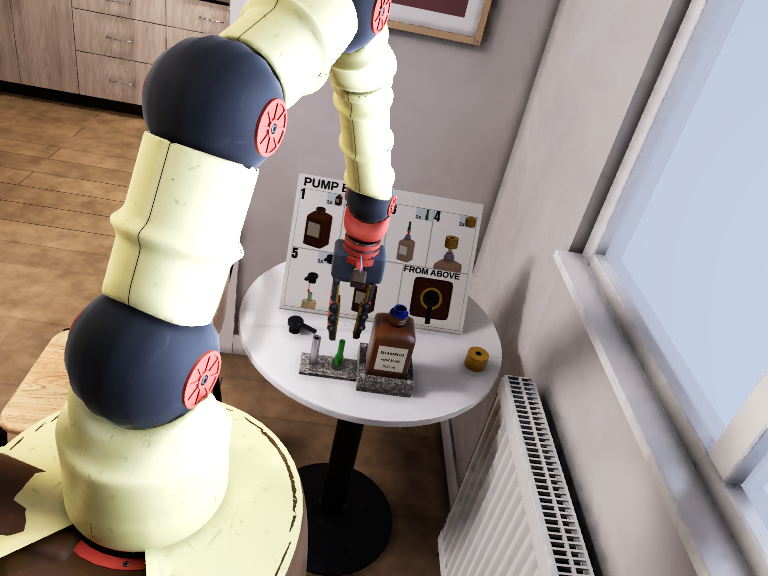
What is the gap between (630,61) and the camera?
1.172 m

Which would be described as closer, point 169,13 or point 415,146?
point 415,146

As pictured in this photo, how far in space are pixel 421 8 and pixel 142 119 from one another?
2.794 m

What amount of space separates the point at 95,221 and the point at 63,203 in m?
0.220

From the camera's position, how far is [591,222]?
4.226 ft

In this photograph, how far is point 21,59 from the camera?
3.640 metres

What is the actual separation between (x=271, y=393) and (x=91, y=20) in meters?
2.662

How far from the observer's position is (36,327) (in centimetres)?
220.5

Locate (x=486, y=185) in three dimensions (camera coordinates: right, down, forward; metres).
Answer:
(0.319, -0.319, 1.925)

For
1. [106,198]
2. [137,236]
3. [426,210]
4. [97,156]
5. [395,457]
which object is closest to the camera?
[137,236]

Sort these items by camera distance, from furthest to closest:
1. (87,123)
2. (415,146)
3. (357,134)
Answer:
(87,123)
(415,146)
(357,134)

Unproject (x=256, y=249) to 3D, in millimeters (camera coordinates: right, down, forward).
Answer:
(-422, -128, 2046)

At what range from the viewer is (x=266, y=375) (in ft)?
3.963

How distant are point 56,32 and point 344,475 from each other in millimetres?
3271

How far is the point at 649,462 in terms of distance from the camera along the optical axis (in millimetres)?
862

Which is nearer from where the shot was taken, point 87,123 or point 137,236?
point 137,236

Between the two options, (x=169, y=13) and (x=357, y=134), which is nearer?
(x=357, y=134)

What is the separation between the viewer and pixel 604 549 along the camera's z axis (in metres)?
1.001

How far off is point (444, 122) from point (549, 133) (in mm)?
362

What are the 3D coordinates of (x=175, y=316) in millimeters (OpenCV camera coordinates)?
(-170, 23, 505)

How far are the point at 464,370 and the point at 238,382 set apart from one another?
109.8 cm

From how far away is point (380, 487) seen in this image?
1.917 m

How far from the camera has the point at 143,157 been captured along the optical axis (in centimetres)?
49.0
